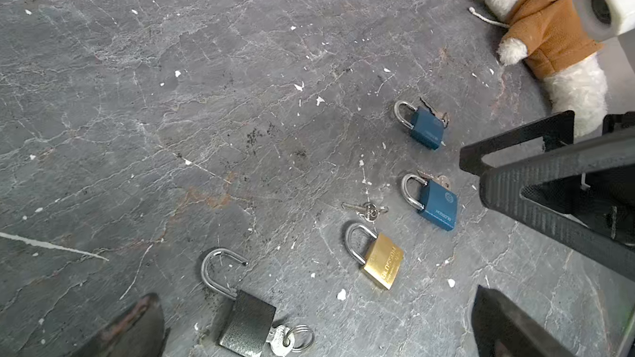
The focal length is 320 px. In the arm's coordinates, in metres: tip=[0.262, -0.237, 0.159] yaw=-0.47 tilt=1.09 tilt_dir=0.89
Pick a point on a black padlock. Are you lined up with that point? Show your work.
Black padlock: at (244, 324)
Spot straight below the gripper: (240, 339)
Offset right in the image ≈ 0.002 m
Offset up in the image ≈ 0.008 m
Image right, in the arm's axes = (cos(yaw), sin(yaw)) = (cos(-0.47), sin(-0.47)) = (0.892, -0.453)
Image up, in the arm's axes = (-sin(yaw), cos(yaw)) = (0.453, 0.892)
Move = offset right × image right + offset up × image up = 0.002 × (0.892, -0.453) + 0.008 × (0.453, 0.892) = (0.005, 0.006) m
Target = tip + move = (0.262, -0.237) + (0.005, 0.006) = (0.267, -0.231) m
Distance to move = √(0.005² + 0.006²) = 0.008 m
Lined up (within 0.02 m)? 0.008 < 0.02, so yes
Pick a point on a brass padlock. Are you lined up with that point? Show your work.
Brass padlock: at (380, 260)
Spot straight below the gripper: (240, 339)
Offset right in the image ≈ 0.108 m
Offset up in the image ≈ 0.053 m
Image right, in the arm's axes = (cos(yaw), sin(yaw)) = (cos(-0.47), sin(-0.47)) = (0.892, -0.453)
Image up, in the arm's axes = (-sin(yaw), cos(yaw)) = (0.453, 0.892)
Move = offset right × image right + offset up × image up = 0.108 × (0.892, -0.453) + 0.053 × (0.453, 0.892) = (0.120, -0.002) m
Target = tip + move = (0.262, -0.237) + (0.120, -0.002) = (0.382, -0.239) m
Distance to move = √(0.120² + (-0.002)²) = 0.120 m
Lined up (within 0.02 m)? 0.120 ≥ 0.02, so no
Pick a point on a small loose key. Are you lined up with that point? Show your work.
Small loose key: at (367, 209)
Spot straight below the gripper: (240, 339)
Offset right in the image ≈ 0.104 m
Offset up in the image ≈ 0.095 m
Image right, in the arm's axes = (cos(yaw), sin(yaw)) = (cos(-0.47), sin(-0.47)) = (0.892, -0.453)
Image up, in the arm's axes = (-sin(yaw), cos(yaw)) = (0.453, 0.892)
Move = offset right × image right + offset up × image up = 0.104 × (0.892, -0.453) + 0.095 × (0.453, 0.892) = (0.136, 0.038) m
Target = tip + move = (0.262, -0.237) + (0.136, 0.038) = (0.398, -0.199) m
Distance to move = √(0.136² + 0.038²) = 0.141 m
Lined up (within 0.02 m)? 0.141 ≥ 0.02, so no
